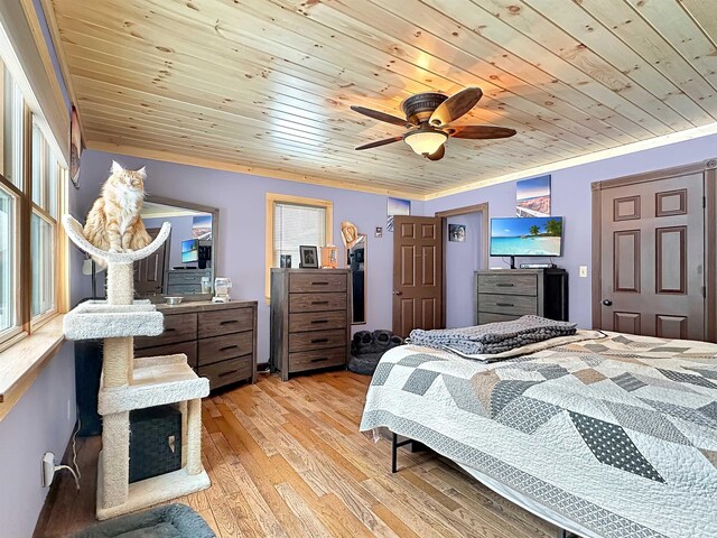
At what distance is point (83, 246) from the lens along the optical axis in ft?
5.30

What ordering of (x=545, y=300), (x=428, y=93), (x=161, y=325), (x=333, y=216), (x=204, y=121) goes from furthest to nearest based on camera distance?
(x=333, y=216) → (x=545, y=300) → (x=204, y=121) → (x=428, y=93) → (x=161, y=325)

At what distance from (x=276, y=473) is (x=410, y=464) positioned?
2.42 ft

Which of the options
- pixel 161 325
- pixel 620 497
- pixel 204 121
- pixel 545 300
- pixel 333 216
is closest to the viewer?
pixel 620 497

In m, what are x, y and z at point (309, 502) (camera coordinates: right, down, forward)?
(-0.23, 1.10, 1.78)

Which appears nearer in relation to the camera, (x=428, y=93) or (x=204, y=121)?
(x=428, y=93)

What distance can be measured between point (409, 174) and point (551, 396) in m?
3.36

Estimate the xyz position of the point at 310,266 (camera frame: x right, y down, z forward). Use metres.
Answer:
(-0.52, -0.03, 4.15)

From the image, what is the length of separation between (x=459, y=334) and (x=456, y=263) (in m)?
3.81

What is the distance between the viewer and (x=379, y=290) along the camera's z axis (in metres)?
5.03

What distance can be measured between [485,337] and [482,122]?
1745 mm

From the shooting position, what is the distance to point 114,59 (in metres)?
1.99

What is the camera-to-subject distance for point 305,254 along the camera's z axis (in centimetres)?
413

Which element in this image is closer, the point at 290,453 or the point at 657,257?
the point at 290,453

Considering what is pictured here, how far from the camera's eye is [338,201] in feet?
15.5

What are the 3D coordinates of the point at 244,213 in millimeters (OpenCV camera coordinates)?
(-1222, -596, 4066)

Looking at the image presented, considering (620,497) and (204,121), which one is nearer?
(620,497)

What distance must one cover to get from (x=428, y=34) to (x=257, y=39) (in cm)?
83

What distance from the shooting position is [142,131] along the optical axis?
304 cm

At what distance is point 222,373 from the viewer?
11.1 ft

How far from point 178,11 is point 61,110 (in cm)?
82

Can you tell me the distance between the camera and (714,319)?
9.50 feet

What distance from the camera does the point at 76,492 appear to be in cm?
186
